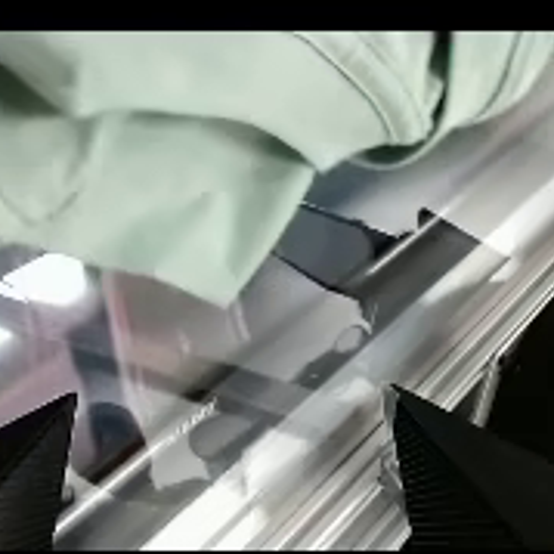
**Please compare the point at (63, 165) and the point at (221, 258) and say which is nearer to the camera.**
point at (63, 165)

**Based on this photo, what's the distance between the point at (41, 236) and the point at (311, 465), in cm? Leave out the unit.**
25.1

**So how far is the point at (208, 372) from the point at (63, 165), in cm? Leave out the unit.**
13.0

